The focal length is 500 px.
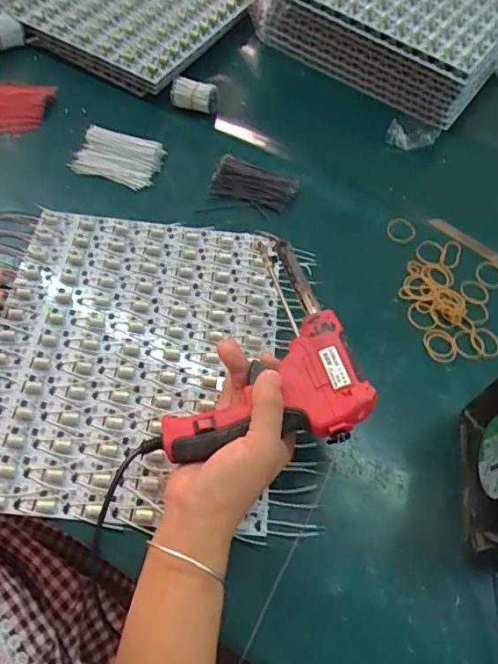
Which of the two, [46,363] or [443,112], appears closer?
[46,363]

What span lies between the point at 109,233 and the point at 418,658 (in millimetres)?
440

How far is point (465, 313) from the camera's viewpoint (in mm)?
485

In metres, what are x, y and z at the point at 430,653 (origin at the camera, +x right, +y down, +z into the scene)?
(0.124, 0.220, 0.343)

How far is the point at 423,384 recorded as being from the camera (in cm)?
45.0

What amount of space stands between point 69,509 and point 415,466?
27.2 cm

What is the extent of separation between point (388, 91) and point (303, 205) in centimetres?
24.6

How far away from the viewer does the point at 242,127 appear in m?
0.598

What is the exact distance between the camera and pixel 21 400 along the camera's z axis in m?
0.404

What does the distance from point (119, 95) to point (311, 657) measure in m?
0.622

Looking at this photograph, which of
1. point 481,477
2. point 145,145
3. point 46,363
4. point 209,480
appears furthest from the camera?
point 145,145

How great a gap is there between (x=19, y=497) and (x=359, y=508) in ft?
0.833

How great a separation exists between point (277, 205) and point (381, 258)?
125 mm

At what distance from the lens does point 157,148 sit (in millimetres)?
562

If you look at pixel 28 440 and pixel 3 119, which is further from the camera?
pixel 3 119

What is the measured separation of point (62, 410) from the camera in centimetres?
40.4

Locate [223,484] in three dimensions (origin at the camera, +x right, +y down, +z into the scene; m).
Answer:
(-0.016, 0.097, 0.321)

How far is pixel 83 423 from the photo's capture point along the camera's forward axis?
0.400 m

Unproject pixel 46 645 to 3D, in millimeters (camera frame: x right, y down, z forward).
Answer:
(-156, 242, 389)

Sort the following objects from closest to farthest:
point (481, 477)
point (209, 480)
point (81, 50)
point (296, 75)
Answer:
point (209, 480), point (481, 477), point (81, 50), point (296, 75)

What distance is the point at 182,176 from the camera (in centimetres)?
56.9

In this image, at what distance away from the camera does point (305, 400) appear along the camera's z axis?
348 mm
